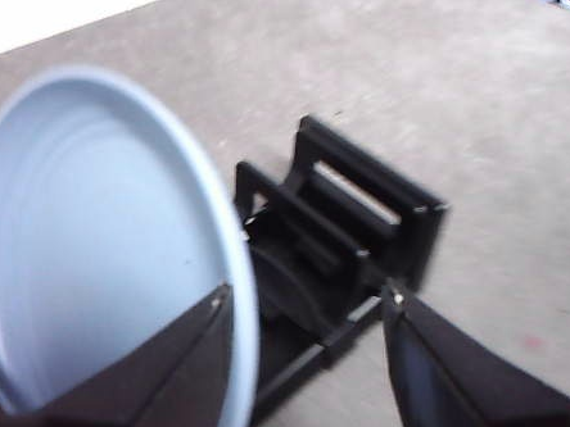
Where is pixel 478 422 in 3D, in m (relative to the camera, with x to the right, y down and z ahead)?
(0.021, 0.022, 0.063)

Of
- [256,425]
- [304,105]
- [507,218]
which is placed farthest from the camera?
[304,105]

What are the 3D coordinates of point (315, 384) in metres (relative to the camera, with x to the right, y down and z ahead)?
(0.017, 0.097, 0.337)

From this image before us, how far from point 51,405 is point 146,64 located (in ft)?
1.741

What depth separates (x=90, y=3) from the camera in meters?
0.610

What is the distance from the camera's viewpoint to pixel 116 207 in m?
0.258

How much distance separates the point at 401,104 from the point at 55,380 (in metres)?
0.380

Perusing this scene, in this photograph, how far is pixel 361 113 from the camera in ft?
1.710

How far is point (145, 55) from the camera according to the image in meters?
0.576

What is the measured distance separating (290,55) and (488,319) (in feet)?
1.115

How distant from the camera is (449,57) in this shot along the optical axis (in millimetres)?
597

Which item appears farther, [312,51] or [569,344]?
[312,51]

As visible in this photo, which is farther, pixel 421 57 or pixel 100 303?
pixel 421 57

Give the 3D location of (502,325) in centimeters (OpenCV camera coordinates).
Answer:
(13.7, 7.0, 36.5)

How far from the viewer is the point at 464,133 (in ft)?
1.654

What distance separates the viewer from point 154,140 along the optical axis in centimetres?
23.4

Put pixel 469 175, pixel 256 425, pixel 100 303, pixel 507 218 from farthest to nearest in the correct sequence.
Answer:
pixel 469 175, pixel 507 218, pixel 256 425, pixel 100 303

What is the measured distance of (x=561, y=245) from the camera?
41.5cm

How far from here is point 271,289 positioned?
1.177 ft

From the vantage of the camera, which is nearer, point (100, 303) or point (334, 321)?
point (100, 303)

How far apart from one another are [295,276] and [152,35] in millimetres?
359

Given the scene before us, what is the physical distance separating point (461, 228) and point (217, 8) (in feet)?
1.282

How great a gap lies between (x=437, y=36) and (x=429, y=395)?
0.606m
